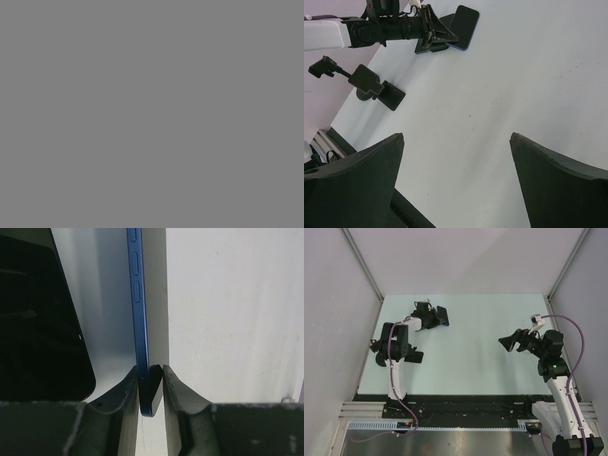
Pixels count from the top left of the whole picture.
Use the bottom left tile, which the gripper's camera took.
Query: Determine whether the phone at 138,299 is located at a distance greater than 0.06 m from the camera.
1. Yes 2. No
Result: 1. Yes
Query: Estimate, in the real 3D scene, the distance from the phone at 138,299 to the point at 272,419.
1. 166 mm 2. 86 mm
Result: 2. 86 mm
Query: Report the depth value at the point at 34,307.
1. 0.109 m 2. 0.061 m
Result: 1. 0.109 m
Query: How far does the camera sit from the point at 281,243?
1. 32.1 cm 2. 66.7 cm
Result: 1. 32.1 cm
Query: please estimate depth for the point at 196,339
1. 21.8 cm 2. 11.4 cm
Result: 1. 21.8 cm
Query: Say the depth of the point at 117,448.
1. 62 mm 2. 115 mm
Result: 1. 62 mm
